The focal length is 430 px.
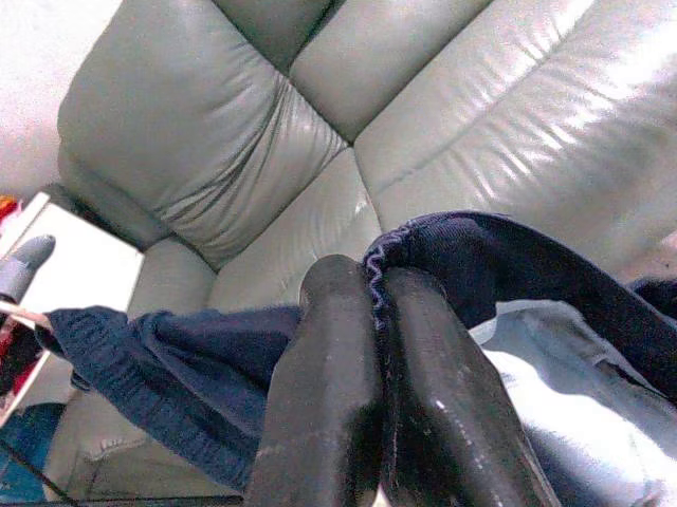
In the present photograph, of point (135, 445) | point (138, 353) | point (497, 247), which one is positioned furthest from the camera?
point (135, 445)

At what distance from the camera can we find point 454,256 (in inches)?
3.95

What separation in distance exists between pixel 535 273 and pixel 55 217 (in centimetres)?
108.5

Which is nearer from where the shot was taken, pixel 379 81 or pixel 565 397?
pixel 565 397

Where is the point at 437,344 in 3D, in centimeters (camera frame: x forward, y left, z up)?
(6.2, -1.4, -1.3)

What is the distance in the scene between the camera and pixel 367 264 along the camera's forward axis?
89 mm

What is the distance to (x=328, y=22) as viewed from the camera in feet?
2.94

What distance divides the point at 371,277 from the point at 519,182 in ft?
1.64

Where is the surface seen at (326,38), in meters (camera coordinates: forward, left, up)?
(0.899, 0.037, 0.455)

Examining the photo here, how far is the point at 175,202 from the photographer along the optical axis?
38.38 inches

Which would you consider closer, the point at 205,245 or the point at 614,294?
the point at 614,294

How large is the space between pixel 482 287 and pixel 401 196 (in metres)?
0.57

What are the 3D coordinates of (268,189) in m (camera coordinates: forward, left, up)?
(0.952, 0.168, 0.142)

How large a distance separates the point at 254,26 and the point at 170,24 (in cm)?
16.8

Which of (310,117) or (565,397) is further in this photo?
(310,117)

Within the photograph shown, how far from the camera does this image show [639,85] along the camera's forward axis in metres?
0.48

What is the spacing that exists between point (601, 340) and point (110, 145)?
1.04 m

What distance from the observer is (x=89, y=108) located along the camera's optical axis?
3.004 ft

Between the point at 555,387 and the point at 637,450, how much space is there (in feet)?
0.08

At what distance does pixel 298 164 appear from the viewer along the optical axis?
37.09 inches

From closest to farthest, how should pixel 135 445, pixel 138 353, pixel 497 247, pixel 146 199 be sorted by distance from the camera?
pixel 497 247 < pixel 138 353 < pixel 135 445 < pixel 146 199

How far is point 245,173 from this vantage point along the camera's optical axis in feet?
3.10

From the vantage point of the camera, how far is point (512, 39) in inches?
26.73
